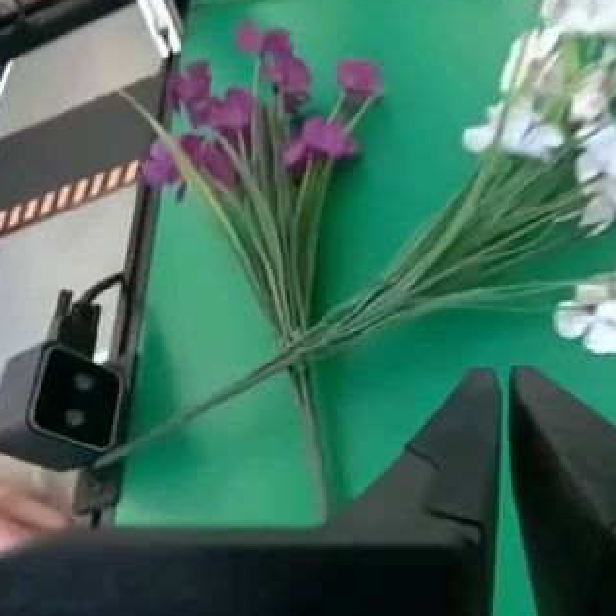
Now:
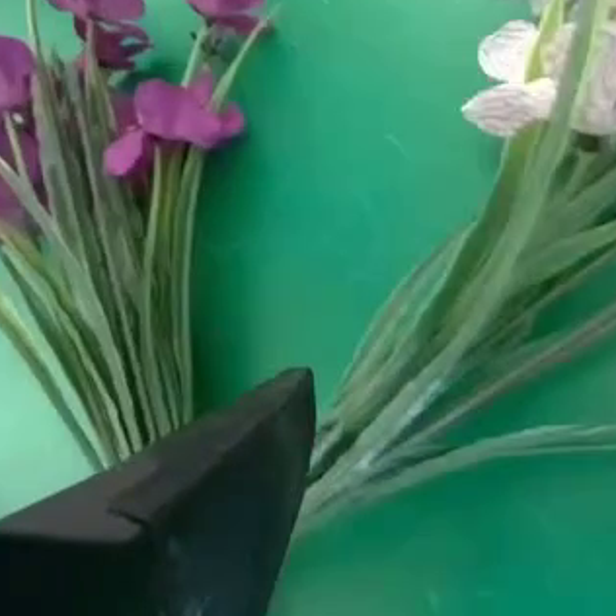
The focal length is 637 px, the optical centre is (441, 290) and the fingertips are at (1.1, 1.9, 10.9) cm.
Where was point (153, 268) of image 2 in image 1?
[302, 216]
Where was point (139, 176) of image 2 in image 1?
[297, 169]
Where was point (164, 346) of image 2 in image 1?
[302, 258]
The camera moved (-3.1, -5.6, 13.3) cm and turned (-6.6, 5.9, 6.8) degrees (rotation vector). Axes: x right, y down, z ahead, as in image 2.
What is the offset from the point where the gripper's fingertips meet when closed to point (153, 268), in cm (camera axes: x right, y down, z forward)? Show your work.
Match in image 1: (302, 216)
Lens distortion: small
Corrected for the turn = (302, 216) rotated by (6.6, -5.9, -6.8) degrees = (215, 159)
Disparity in y = 159 − 268 = -109 px
Pixels from centre = 159 − 290 = -131 px
Depth = (focal length × move down − pixels from centre × move ahead) / disparity = (637 × (-5.6) − (-131) × 13.3) / (-109) = (-3567.2 − (-1742.3)) / (-109) = -1824.9 / (-109) = 16.7 cm
Right of the camera = (x − centre x) × depth / focal length = (153 − 441) × 16.7 / 637 = -7.6 cm
Down from the camera = (y − centre y) × depth / focal length = (268 − 290) × 16.7 / 637 = -0.6 cm
From the fingertips = (right, down, depth) − fingertips = (-7.6, -0.6, 16.7) − (1.1, 1.9, 10.9) = (-8.7, -2.5, 5.8) cm
Between the fingers? no
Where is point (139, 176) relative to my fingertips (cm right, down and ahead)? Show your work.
Match in image 1: (297, 169)
Lens distortion: small
Corrected for the turn = (297, 169) rotated by (6.6, -5.9, -6.8) degrees = (202, 109)
Disparity in y = 109 − 176 = -67 px
Pixels from centre = 109 − 290 = -181 px
Depth = (focal length × move down − pixels from centre × move ahead) / disparity = (637 × (-5.6) − (-181) × 13.3) / (-67) = (-3567.2 − (-2407.3)) / (-67) = -1159.9 / (-67) = 17.3 cm
Right of the camera = (x − centre x) × depth / focal length = (139 − 441) × 17.3 / 637 = -8.2 cm
Down from the camera = (y − centre y) × depth / focal length = (176 − 290) × 17.3 / 637 = -3.1 cm
From the fingertips = (right, down, depth) − fingertips = (-8.2, -3.1, 17.3) − (1.1, 1.9, 10.9) = (-9.3, -5.0, 6.4) cm
Between the fingers? no
